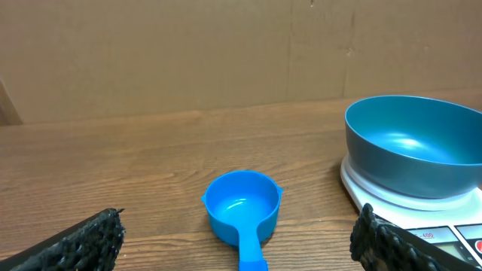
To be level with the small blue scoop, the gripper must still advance 7.2 inches.
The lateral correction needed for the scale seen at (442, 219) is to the right.
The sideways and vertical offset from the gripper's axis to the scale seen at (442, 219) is 8.7 inches to the right and 5.0 inches down.
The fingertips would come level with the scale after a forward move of 5.0 inches.
